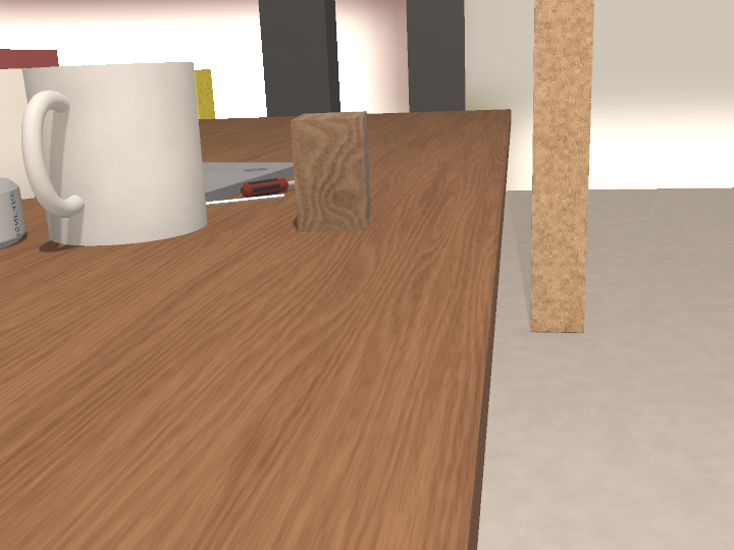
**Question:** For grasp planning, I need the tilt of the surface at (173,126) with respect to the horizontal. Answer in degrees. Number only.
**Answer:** 90

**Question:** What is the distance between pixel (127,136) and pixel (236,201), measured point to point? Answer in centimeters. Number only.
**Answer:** 14

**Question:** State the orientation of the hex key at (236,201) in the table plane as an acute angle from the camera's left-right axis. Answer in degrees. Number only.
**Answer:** 22

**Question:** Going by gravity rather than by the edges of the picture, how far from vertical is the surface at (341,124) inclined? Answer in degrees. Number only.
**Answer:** 1

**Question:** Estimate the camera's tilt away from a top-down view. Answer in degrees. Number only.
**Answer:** 75

